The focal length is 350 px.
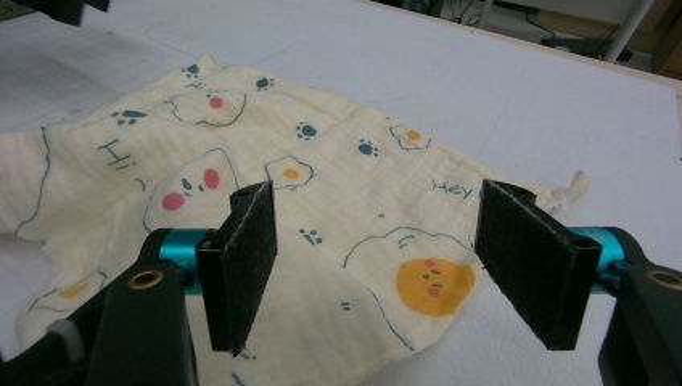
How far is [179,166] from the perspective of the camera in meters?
0.199

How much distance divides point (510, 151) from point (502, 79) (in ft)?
0.353

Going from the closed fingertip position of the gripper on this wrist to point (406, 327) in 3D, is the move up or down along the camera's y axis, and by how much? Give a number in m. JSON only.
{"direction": "down", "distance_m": 0.052}

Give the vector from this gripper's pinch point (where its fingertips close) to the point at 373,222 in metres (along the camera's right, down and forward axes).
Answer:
(0.010, 0.010, 0.080)

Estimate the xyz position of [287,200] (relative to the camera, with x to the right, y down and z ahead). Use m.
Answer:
(-0.031, 0.004, 0.201)

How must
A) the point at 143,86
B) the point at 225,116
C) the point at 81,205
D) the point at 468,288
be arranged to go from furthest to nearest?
the point at 143,86 > the point at 225,116 > the point at 81,205 > the point at 468,288

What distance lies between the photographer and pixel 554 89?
12.12 inches

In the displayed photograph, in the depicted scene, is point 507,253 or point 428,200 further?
point 428,200

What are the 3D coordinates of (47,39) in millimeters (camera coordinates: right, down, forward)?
(-281, -147, 333)

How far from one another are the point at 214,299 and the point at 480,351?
0.403ft

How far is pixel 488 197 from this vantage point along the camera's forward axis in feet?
0.331

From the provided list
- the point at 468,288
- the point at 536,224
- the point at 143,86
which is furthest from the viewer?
the point at 143,86

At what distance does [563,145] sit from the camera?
25.0 cm

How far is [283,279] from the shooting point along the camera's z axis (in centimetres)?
16.5

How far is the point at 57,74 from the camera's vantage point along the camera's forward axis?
289 millimetres

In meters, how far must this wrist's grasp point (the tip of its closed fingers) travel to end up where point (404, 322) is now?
0.068

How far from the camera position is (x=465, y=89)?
0.299 meters

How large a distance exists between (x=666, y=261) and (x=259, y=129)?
0.251 meters

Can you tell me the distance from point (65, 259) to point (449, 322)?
18.4 centimetres

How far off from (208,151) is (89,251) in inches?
3.10

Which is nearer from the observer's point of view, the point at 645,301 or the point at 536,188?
the point at 645,301

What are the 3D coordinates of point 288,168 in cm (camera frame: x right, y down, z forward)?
(-3.3, -1.5, 22.0)

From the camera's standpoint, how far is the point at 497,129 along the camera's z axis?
26.0 centimetres

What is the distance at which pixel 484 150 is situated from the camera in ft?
0.793

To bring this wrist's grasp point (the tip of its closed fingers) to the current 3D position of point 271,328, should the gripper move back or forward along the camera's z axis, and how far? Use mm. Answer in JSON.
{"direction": "forward", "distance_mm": 37}

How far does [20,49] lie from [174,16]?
14.3 centimetres
